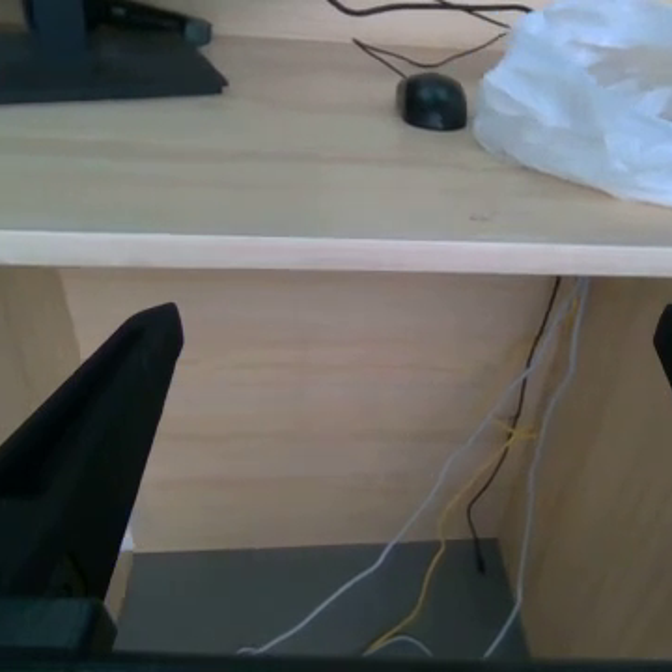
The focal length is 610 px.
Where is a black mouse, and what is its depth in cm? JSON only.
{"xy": [430, 94], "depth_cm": 47.7}
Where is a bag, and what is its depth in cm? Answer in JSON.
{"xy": [663, 127], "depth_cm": 31.3}
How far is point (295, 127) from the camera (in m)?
0.454
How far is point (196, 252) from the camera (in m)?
0.308
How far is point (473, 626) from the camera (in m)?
1.141
